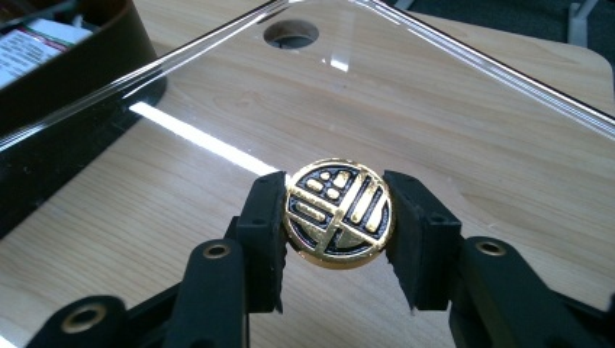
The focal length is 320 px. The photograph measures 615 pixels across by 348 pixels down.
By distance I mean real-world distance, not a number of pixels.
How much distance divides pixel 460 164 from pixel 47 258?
23.8 centimetres

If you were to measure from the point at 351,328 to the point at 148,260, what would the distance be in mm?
107

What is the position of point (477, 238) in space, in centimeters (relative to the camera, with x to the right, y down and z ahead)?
(3.8, 1.5, 7.1)

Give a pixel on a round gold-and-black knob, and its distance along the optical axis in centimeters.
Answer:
(338, 213), 8.4 centimeters

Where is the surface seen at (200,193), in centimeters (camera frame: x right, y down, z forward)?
(-6.2, 1.2, 18.5)

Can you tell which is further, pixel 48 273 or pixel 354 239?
pixel 48 273

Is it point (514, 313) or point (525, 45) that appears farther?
point (525, 45)

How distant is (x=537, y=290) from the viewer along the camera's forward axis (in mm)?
56

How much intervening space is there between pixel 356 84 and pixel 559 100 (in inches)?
5.74

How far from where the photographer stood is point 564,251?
160mm

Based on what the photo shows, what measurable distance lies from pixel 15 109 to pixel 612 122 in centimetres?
35.4

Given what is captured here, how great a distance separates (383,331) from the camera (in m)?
0.14

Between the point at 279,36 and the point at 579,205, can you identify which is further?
the point at 279,36

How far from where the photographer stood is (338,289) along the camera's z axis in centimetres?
15.1

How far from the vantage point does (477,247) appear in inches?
2.68

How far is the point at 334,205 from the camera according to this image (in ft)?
0.28

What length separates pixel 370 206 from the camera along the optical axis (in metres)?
0.09

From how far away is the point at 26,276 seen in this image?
15.8 centimetres
